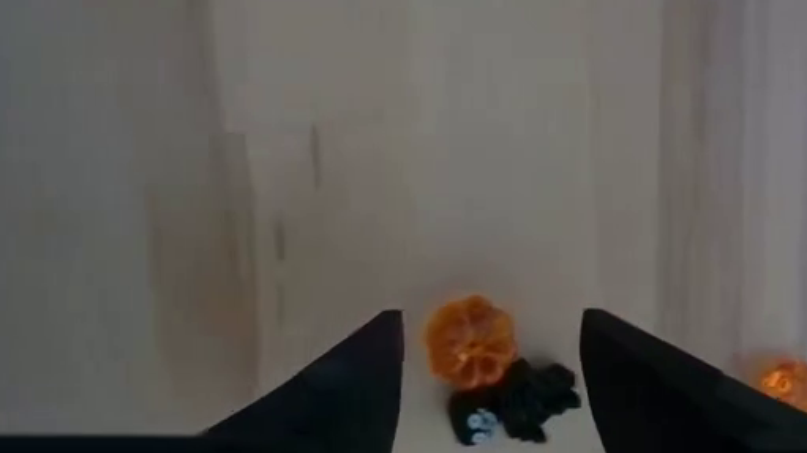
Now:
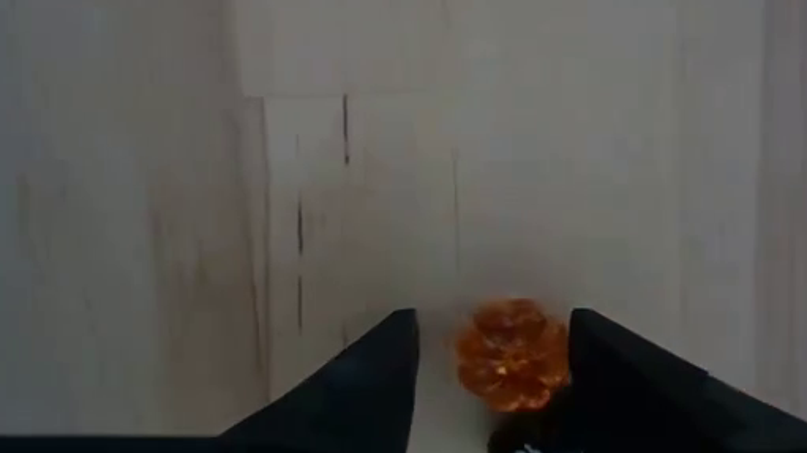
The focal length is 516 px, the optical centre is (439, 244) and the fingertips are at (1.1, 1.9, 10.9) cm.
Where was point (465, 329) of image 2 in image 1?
[426, 320]
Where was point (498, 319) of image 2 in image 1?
[455, 313]
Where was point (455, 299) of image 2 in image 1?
[416, 295]
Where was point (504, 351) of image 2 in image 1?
[463, 338]
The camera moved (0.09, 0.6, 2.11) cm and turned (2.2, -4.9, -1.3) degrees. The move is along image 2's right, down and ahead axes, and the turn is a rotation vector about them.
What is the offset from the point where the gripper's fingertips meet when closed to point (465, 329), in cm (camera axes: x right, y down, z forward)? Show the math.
Match in image 1: (426, 320)
Lens distortion: small, but there's too little parallax to triangulate reliably
Estimated depth ≈ 10.9 cm
Right of the camera = (x - centre x) × depth / focal length = (465 - 439) × 10.9 / 516 = 0.5 cm
Down from the camera = (y - centre y) × depth / focal length = (329 - 244) × 10.9 / 516 = 1.8 cm
Offset = (right, down, depth) - fingertips = (0.5, 1.8, 10.9) - (1.1, 1.9, 10.9) = (-0.6, -0.1, 0.0) cm
If I closed now, would that point be between the fingertips? yes
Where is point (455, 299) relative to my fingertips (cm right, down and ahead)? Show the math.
Match in image 1: (416, 295)
Lens distortion: small
Corrected for the turn = (416, 295) rotated by (-2.2, 4.9, 1.3) degrees = (459, 315)
Shift in y = 315 - 299 = 16 px
Pixels from centre = 315 - 244 = 71 px
Depth = (focal length × move down - pixels from centre × move ahead) / shift = (516 × 0.6 - 71 × 2.11) / 16 = (309.6 - 149.81) / 16 = 159.79 / 16 = 10.0 cm
Right of the camera = (x - centre x) × depth / focal length = (455 - 439) × 10.0 / 516 = 0.3 cm
Down from the camera = (y - centre y) × depth / focal length = (299 - 244) × 10.0 / 516 = 1.1 cm
Offset = (right, down, depth) - fingertips = (0.3, 1.1, 10.0) - (1.1, 1.9, 10.9) = (-0.8, -0.8, -0.9) cm
If I closed now, would that point be between the fingertips? maybe
